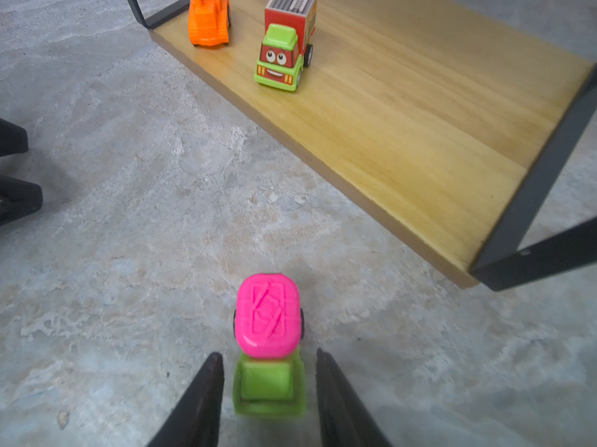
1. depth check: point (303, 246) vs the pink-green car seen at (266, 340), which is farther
point (303, 246)
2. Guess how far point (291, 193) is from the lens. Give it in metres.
0.155 m
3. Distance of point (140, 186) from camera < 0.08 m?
no
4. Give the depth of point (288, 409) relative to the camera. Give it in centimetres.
9.4 cm
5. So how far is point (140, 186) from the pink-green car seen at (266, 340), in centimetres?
12.3 cm
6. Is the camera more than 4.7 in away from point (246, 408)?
no
